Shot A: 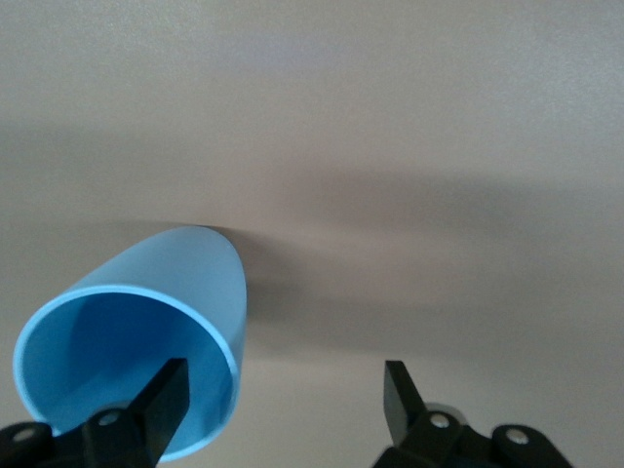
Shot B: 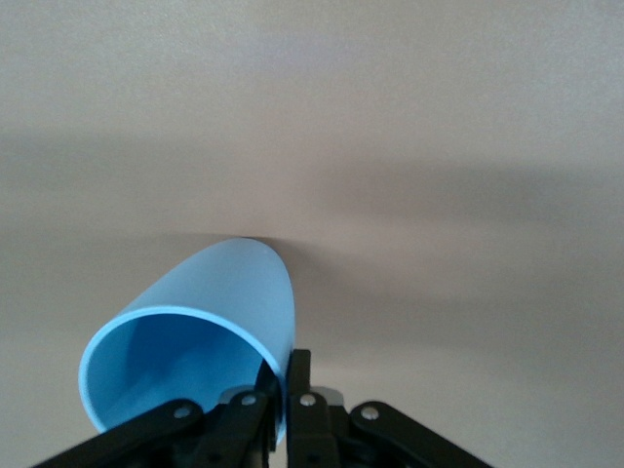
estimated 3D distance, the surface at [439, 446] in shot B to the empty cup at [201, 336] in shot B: 139 millimetres
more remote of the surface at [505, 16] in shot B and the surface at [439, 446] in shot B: the surface at [505, 16] in shot B
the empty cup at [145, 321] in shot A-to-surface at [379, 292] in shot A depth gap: 35 millimetres
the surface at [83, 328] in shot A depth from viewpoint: 165 millimetres
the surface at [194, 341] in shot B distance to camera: 194 millimetres
